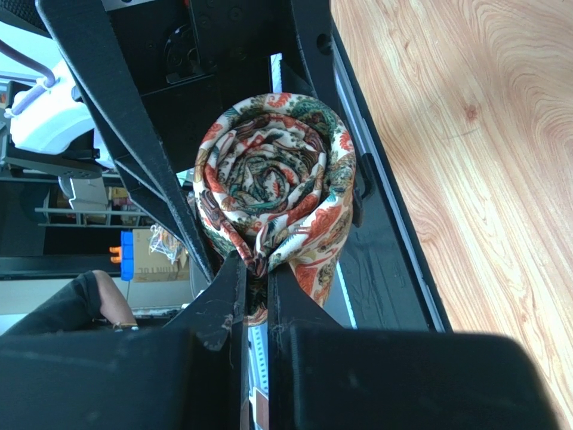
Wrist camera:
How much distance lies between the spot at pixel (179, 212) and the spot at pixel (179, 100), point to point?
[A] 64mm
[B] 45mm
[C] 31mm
[A] 64mm
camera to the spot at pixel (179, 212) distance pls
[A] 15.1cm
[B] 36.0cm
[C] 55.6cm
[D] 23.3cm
[A] 15.1cm
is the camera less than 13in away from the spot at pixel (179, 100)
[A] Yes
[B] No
[A] Yes
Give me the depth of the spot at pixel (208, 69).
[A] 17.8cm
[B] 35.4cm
[A] 17.8cm
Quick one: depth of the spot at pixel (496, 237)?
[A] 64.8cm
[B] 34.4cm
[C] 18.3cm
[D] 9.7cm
[B] 34.4cm
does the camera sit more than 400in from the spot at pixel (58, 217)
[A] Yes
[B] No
[B] No
